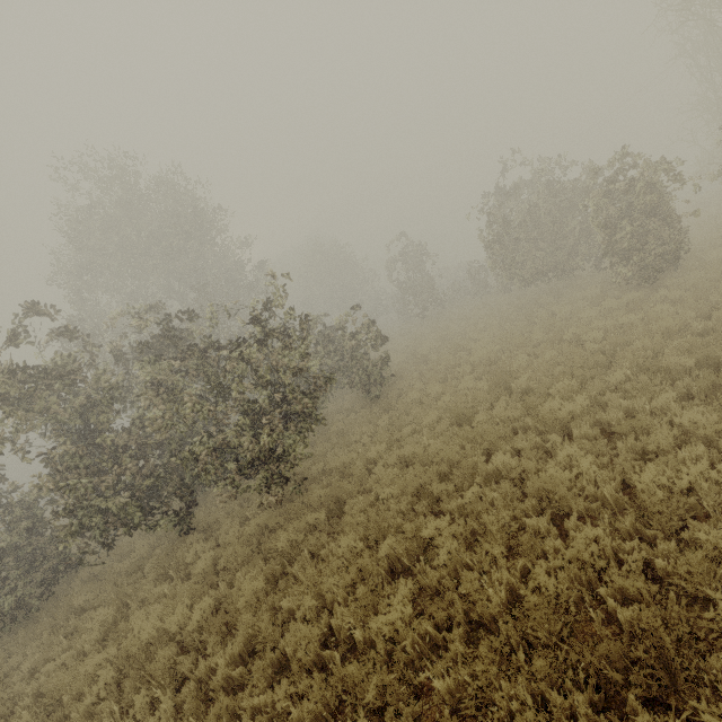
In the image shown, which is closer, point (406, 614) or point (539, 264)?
point (406, 614)

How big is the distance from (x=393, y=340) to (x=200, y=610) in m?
22.1

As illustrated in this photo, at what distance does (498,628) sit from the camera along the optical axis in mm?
4430

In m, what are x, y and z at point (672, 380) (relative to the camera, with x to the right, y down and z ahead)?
(6.39, 0.40, 7.40)

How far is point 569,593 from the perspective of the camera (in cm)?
418

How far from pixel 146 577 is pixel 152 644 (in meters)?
2.85

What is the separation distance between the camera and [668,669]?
129 inches

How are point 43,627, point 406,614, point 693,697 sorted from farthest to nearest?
1. point 43,627
2. point 406,614
3. point 693,697

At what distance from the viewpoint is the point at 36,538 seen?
35.8 feet

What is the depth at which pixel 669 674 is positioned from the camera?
3.28 meters

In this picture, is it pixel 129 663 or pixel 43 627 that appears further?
pixel 43 627

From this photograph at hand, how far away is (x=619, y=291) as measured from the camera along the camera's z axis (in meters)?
13.4

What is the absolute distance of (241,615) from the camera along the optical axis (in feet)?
20.6

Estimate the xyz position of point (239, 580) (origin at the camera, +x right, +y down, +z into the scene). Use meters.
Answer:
(-2.48, 4.48, 7.38)

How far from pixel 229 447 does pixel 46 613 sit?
7.26 metres

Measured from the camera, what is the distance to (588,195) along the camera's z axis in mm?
15672

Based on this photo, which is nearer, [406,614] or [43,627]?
[406,614]

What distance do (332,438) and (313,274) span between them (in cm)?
3048

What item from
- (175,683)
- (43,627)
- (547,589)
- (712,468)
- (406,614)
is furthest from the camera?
(43,627)

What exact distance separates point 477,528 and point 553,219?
1637 cm

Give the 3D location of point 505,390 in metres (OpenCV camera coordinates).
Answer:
(4.01, 0.83, 9.99)

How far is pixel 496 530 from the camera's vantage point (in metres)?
5.64

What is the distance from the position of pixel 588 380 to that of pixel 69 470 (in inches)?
513
